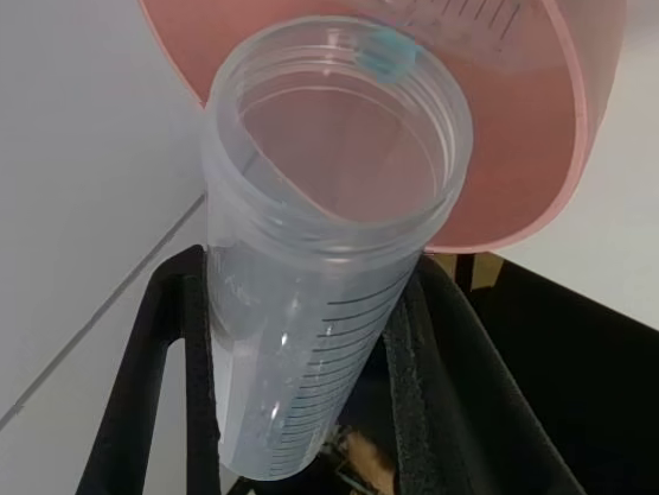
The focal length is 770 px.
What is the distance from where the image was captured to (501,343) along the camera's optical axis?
88.4 cm

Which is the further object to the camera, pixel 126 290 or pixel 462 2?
pixel 126 290

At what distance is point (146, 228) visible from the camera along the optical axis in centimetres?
41.1

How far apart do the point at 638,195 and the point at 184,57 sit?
0.589ft

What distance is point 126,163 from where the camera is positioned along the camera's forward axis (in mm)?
375

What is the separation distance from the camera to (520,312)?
0.903 metres

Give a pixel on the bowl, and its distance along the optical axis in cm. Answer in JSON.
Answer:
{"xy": [529, 172], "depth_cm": 23.4}

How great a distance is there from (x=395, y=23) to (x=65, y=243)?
0.619ft

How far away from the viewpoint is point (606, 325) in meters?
0.911

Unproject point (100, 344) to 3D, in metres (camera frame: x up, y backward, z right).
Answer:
(-0.055, -0.419, -0.130)

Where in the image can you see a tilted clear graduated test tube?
[315,230]

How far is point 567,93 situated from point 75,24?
0.646 ft

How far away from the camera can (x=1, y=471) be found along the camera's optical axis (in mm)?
389

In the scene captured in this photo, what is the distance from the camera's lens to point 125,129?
36.5 cm

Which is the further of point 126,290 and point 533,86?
point 126,290

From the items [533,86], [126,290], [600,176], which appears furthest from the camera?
[126,290]

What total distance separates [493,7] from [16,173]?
0.200 metres

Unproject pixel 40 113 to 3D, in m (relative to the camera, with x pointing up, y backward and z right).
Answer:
(0.057, -0.315, -0.122)

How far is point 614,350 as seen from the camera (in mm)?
899
